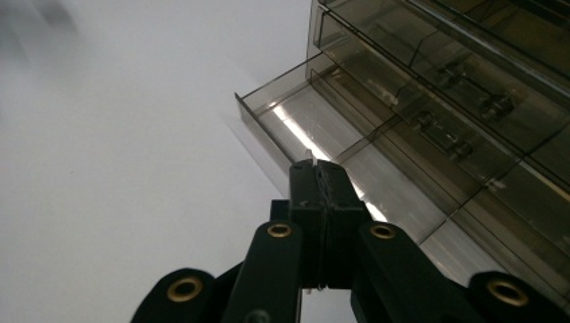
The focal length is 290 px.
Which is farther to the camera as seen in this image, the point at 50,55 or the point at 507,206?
the point at 50,55

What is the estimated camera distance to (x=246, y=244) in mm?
183

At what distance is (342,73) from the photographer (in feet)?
0.82

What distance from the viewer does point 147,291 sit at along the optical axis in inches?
6.69

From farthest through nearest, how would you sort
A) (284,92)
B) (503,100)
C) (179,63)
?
(179,63)
(284,92)
(503,100)

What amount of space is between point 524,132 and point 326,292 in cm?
12.8

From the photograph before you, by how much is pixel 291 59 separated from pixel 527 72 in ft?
0.60

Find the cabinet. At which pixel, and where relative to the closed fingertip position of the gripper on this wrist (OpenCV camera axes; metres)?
[464, 86], offset (0.076, -0.042, 0.024)

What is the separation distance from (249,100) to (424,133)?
0.12 m

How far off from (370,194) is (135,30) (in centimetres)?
27.1

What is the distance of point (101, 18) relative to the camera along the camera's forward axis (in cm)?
29.9

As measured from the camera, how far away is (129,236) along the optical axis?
0.610ft

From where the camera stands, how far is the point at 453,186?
0.656ft

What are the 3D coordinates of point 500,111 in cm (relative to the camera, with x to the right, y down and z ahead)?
(9.4, -2.2, 12.6)

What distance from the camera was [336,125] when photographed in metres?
0.23

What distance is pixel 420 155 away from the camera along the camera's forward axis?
0.21 meters

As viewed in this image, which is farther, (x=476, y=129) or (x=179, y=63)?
(x=179, y=63)

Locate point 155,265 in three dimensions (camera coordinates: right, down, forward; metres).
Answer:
(-0.079, 0.064, 0.177)
